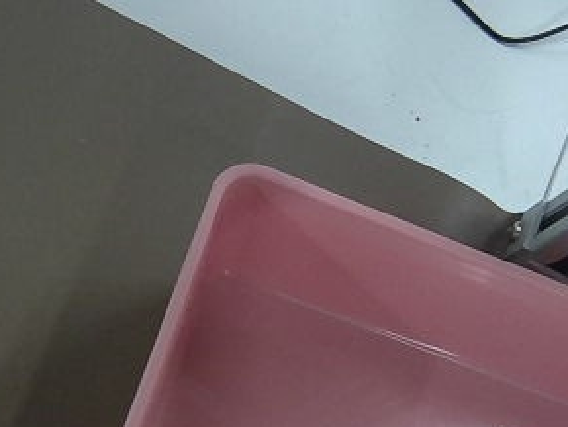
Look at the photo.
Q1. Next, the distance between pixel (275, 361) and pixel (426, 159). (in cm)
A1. Best guess: 21.5 cm.

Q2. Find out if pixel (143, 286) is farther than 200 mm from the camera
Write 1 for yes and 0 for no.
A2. 1

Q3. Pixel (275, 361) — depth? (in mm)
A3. Maybe 389 mm.

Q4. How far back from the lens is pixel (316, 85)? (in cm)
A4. Maybe 55.9 cm.

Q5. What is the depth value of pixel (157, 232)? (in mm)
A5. 400 mm or so.

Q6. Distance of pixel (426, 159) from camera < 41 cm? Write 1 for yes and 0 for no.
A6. 0

